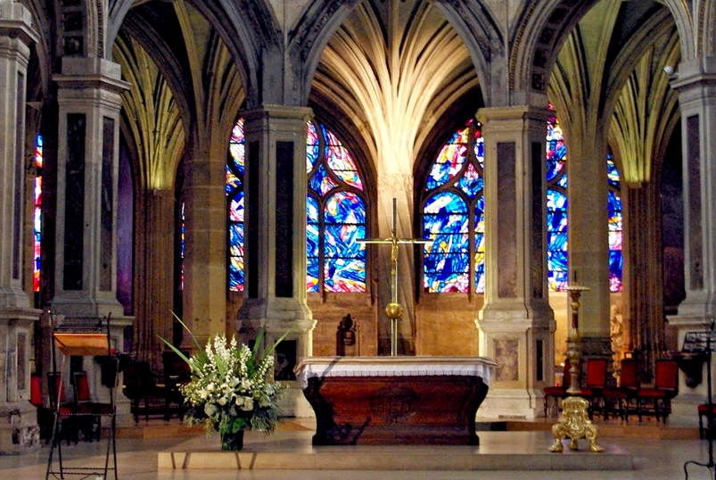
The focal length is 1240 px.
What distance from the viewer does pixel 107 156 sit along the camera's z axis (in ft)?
52.8

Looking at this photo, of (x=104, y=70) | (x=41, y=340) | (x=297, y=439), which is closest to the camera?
(x=297, y=439)

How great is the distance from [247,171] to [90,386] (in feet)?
14.2

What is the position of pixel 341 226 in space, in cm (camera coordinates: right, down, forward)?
(-34, -29, 2581)

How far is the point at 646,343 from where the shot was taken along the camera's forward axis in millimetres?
24394

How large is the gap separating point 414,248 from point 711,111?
33.6 feet

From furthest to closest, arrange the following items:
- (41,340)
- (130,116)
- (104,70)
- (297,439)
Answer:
(130,116)
(41,340)
(104,70)
(297,439)

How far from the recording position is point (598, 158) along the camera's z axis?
2235cm

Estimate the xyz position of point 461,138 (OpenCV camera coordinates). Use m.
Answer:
(2.18, -2.13, 25.99)

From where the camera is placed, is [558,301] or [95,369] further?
[558,301]

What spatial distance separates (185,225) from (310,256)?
3406 millimetres

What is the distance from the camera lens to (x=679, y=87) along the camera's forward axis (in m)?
16.1

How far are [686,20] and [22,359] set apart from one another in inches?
367

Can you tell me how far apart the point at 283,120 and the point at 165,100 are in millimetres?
7252

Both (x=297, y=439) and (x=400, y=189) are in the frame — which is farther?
(x=400, y=189)

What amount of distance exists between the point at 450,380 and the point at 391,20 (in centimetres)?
1148

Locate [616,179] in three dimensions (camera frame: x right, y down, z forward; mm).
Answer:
(5410, -1260, 25835)

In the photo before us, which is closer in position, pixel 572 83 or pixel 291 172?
pixel 291 172

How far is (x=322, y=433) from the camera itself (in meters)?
12.5

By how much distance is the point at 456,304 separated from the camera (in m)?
25.4

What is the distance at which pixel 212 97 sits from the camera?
22.0 metres

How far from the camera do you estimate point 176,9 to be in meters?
20.9

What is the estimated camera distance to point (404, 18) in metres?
22.4
